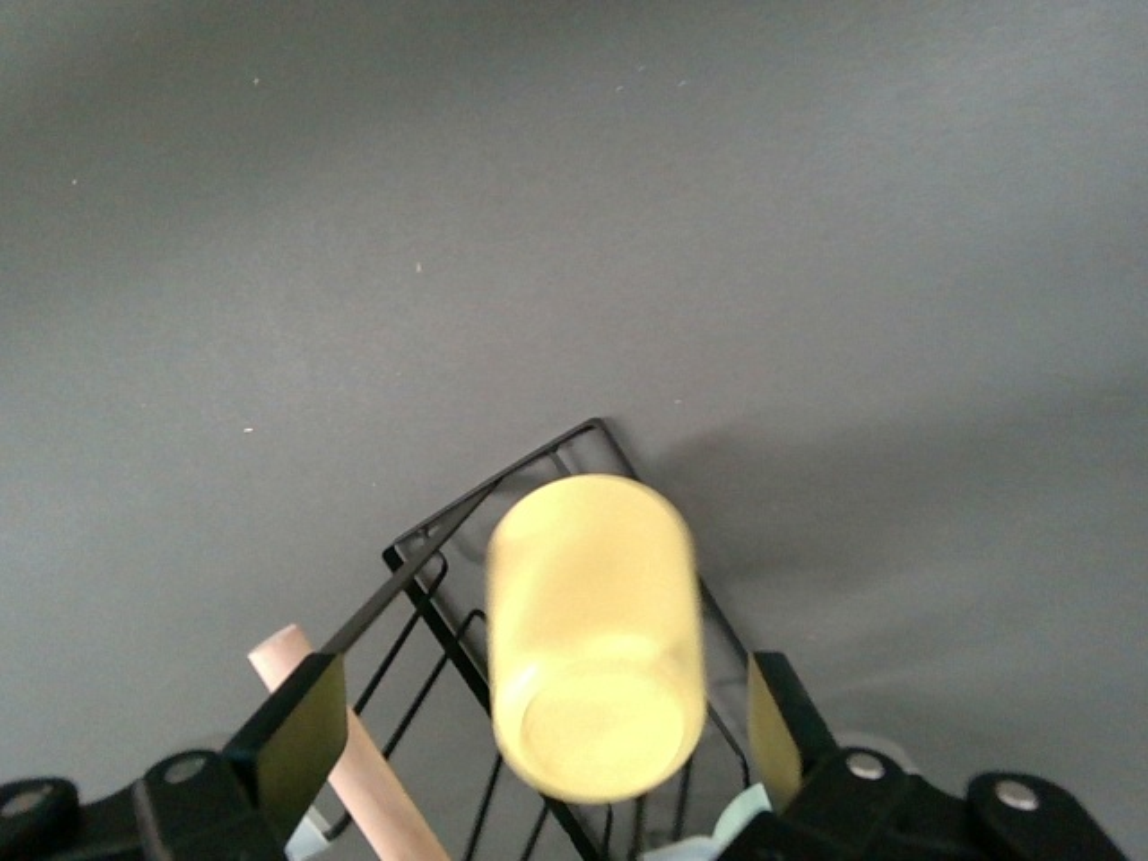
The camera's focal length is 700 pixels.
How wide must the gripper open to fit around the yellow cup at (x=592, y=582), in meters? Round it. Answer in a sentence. The span of the yellow cup at (x=592, y=582) from edge to edge is 0.06 m.
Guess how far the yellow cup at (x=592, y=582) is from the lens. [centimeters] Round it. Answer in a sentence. In this image, the depth of the yellow cup at (x=592, y=582) is roughly 21 cm.
